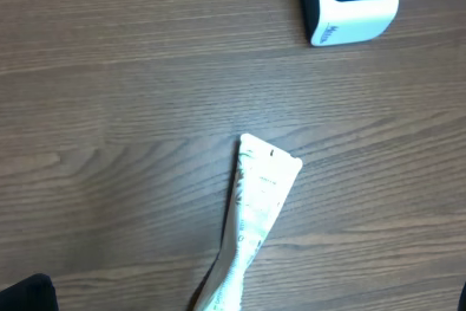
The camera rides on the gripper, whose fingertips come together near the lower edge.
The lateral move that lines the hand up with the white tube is 0.018 m to the right.
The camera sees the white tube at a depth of 0.395 m.
